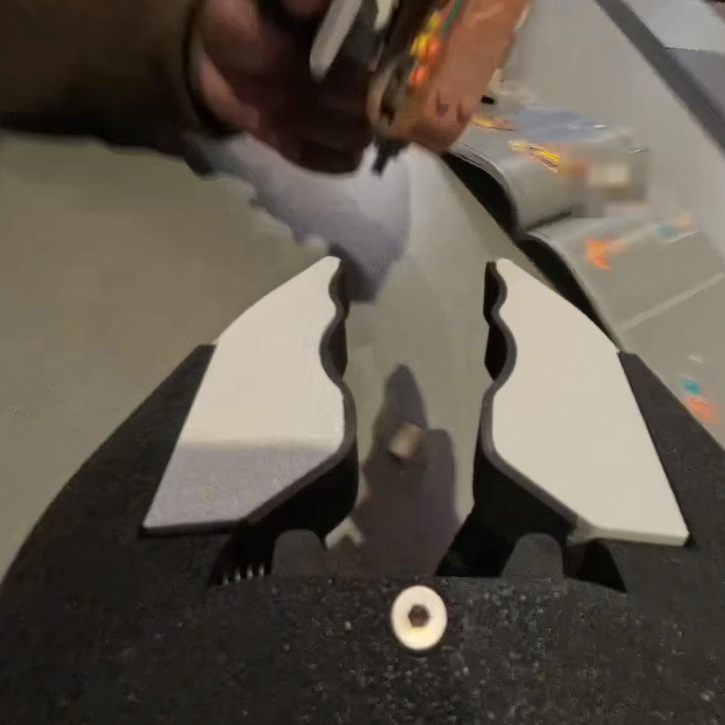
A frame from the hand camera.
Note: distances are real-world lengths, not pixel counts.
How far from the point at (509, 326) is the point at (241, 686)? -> I'd say 0.073 m.
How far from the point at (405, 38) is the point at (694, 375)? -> I'd say 0.241 m.
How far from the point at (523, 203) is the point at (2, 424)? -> I'd say 0.288 m.
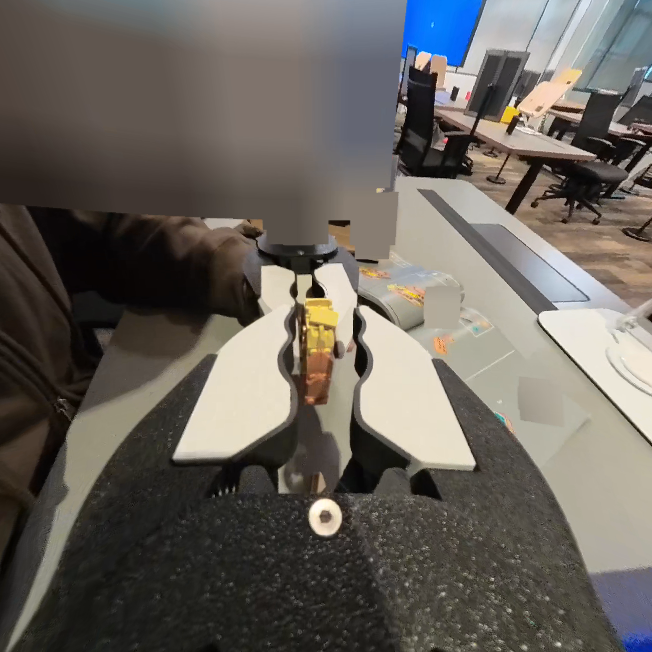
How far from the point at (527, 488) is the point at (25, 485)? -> I'd say 0.294 m.
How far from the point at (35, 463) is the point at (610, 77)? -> I'd say 8.403 m.
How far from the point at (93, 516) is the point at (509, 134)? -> I'd say 3.006 m.
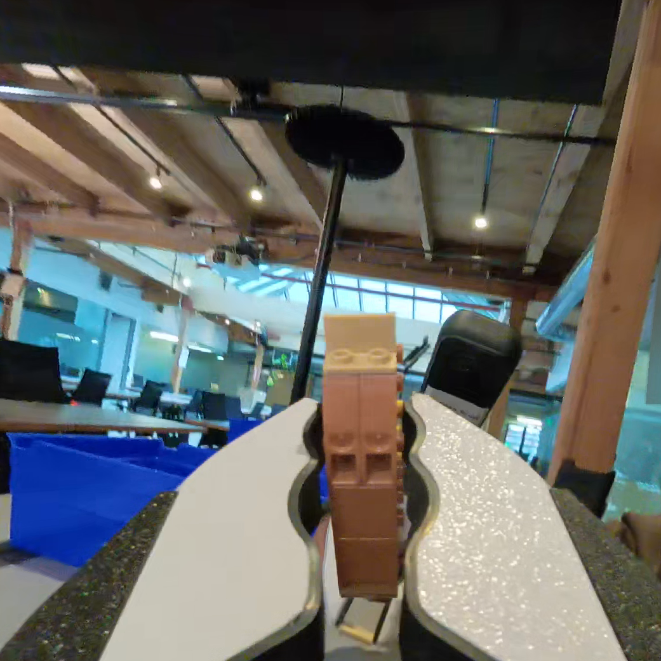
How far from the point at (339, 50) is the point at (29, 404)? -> I'd say 2.304 m.
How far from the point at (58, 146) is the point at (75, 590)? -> I'd say 6.303 m.
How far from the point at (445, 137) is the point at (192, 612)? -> I'd say 4.814 m.
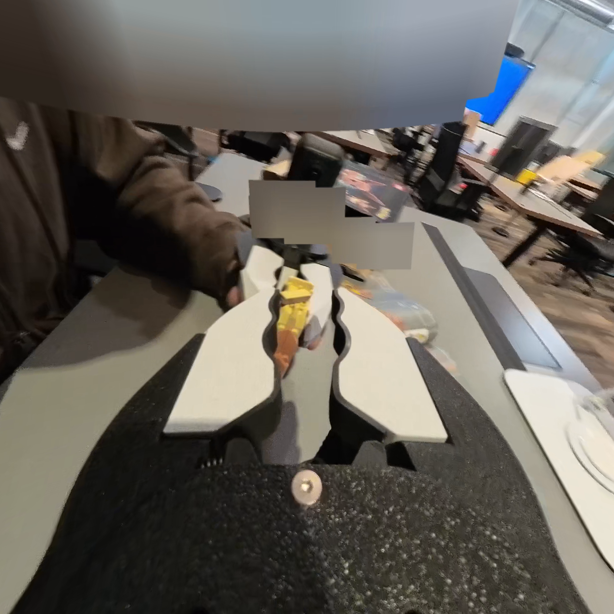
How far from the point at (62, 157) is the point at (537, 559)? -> I'd say 0.412 m.
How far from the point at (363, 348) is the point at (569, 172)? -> I'd say 3.202 m.
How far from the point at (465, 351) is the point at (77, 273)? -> I'd say 0.536 m.
